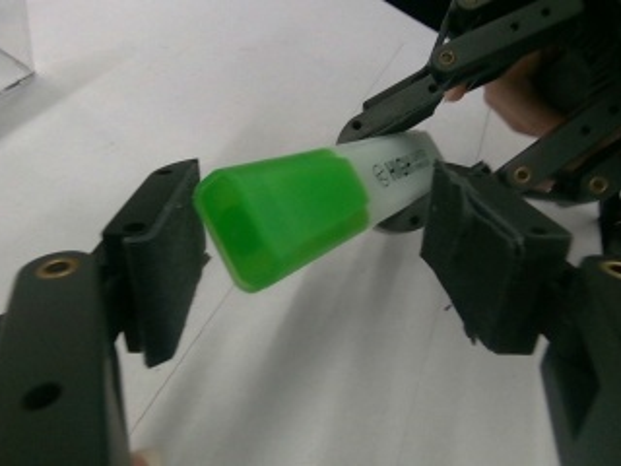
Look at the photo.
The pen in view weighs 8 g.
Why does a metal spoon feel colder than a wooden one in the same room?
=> Metal conducts heat away from your hand faster than wood does.
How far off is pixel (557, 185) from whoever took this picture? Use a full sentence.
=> Relative to the camera, pixel (557, 185) sits at a depth of 5.7in.
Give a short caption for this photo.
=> Green highlighter between two black grippers
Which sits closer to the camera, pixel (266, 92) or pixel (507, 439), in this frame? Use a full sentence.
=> Of pixel (266, 92) and pixel (507, 439), the one in front from the camera's view is pixel (507, 439).
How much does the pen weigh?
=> 8 g
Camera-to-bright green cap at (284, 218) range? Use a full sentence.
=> As far as I can tell, the bright green cap at (284, 218) is 3.4in from the camera.
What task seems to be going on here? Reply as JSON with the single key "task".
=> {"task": "passing a green and white highlighter from one gripper to another"}
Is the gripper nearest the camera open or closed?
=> The nearest gripper is open, with its two jaws apart.
